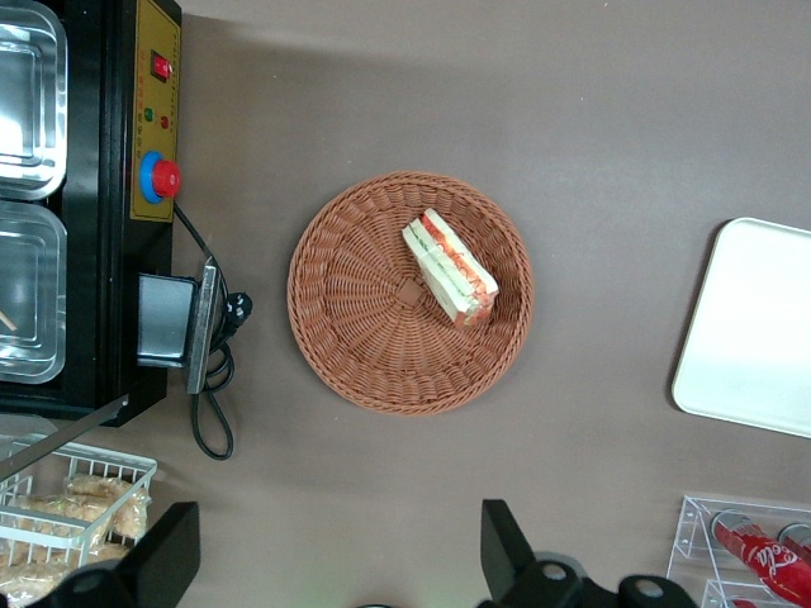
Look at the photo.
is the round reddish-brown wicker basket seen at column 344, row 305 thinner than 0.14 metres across no
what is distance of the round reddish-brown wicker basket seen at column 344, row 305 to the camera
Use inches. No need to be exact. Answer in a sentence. The range from the camera to the round reddish-brown wicker basket seen at column 344, row 305 is 24 inches.
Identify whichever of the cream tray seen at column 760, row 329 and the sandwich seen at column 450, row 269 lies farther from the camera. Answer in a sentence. Of the cream tray seen at column 760, row 329 and the sandwich seen at column 450, row 269, the one sitting further away is the cream tray.
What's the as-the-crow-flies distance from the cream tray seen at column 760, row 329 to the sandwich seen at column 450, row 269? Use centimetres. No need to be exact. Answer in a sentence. The vector from the cream tray seen at column 760, row 329 to the sandwich seen at column 450, row 269 has a length of 44 centimetres.
